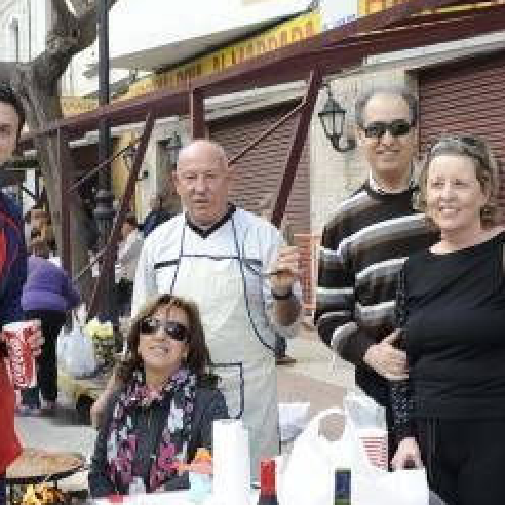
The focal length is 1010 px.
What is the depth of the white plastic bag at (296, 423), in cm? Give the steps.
Opposite edges: (288, 401), (288, 444)
Actual size: about 18.8 cm
Apparent size = 444 - 401 = 43 px
Depth = focal length * actual size / apparent size = 1010 * 18.8 / 43 = 441.6 cm
